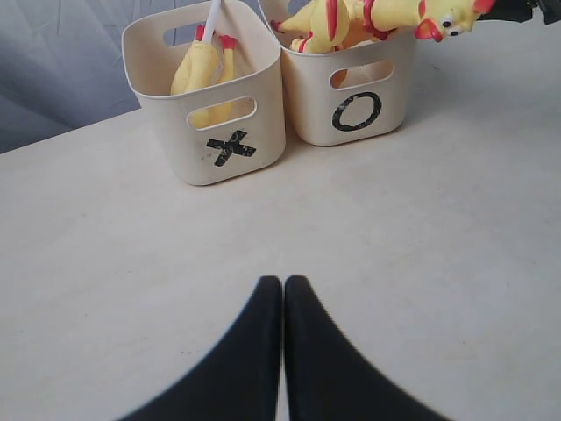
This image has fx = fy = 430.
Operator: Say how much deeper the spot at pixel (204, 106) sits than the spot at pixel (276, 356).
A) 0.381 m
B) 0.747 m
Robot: A
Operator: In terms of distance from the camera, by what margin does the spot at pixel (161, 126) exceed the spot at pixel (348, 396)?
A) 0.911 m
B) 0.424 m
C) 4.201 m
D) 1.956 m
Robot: B
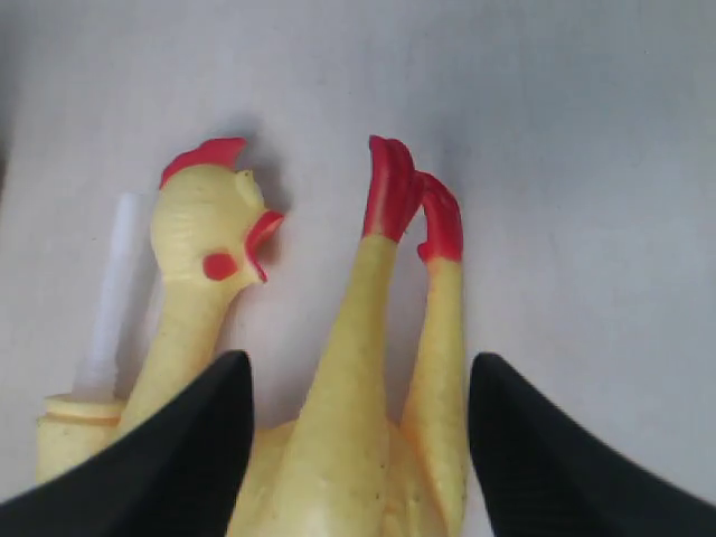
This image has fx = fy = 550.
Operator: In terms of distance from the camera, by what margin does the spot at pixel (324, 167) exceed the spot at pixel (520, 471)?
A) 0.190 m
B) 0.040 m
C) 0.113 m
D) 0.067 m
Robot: A
